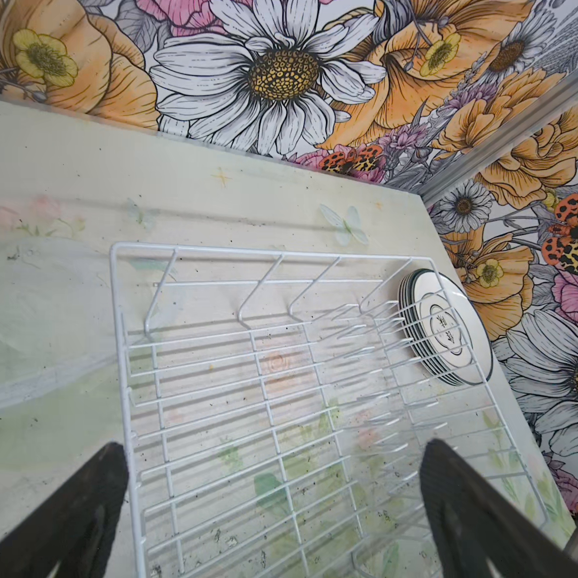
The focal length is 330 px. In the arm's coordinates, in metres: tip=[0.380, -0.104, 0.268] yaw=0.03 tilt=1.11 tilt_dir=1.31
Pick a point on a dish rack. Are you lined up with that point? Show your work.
Dish rack: at (286, 408)
Spot straight below the gripper: (119, 490)
Offset right in the picture ~ 0.168 m
Offset up in the picture ~ 0.079 m
Picture right, in the arm's axes = (cos(yaw), sin(yaw)) = (cos(0.03), sin(0.03)) = (1.000, 0.030)
Picture up, in the arm's axes = (-sin(yaw), cos(yaw)) = (-0.030, 1.000)
Move = offset right * picture right + offset up * picture up = 0.168 * (1.000, 0.030) + 0.079 * (-0.030, 1.000) = (0.166, 0.084) m
New position = tip + move = (0.380, -0.104) + (0.166, 0.084) = (0.546, -0.020) m
Length of the move = sqrt(0.166**2 + 0.084**2) = 0.186 m
Lined up (within 0.02 m)? 0.186 >= 0.02, so no
